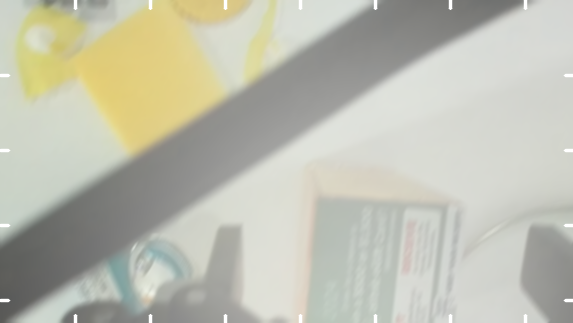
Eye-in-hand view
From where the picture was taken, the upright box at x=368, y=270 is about 0.17 m away.
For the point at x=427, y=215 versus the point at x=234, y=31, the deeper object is the point at x=234, y=31.
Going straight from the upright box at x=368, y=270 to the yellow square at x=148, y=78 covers 0.17 m.
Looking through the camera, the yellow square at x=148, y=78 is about 0.28 m away.
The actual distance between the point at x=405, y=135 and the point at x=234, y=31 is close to 0.11 m.
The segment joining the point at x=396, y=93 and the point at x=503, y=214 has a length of 0.09 m.
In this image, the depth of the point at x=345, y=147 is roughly 0.29 m.
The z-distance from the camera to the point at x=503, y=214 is 0.29 m.
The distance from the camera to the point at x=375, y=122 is 0.29 m.
